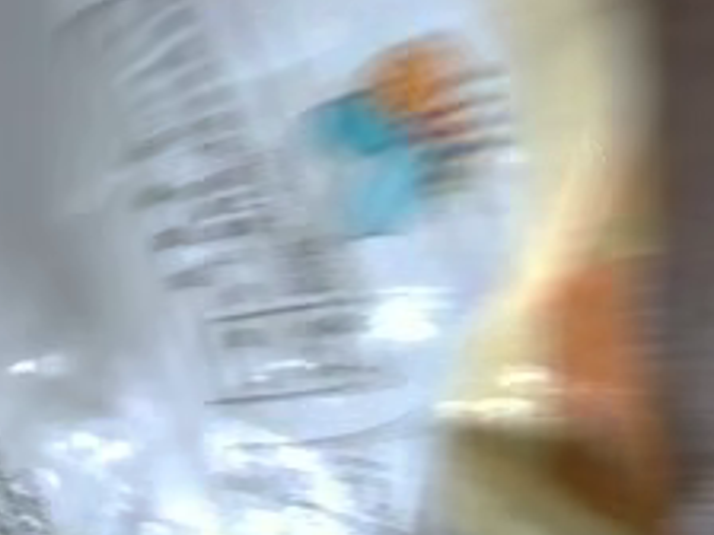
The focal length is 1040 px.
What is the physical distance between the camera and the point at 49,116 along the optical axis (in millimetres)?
145

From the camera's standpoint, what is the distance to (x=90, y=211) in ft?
0.484

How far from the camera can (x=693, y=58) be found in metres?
0.132

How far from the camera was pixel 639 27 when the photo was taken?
0.131 m

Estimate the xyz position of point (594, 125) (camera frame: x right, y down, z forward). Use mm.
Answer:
(28, -17, 134)

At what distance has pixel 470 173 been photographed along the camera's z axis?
5.25 inches

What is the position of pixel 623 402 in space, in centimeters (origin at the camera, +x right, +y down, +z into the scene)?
(3.6, 1.9, 15.0)

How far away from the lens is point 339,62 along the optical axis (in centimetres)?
13.2

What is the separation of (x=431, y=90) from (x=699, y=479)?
7.1 centimetres

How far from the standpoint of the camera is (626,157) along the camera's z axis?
138 millimetres

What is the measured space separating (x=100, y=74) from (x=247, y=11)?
0.075 feet

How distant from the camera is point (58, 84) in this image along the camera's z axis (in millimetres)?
143

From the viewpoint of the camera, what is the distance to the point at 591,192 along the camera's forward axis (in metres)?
0.137

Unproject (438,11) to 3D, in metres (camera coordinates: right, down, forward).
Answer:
(0.009, -0.030, 0.128)
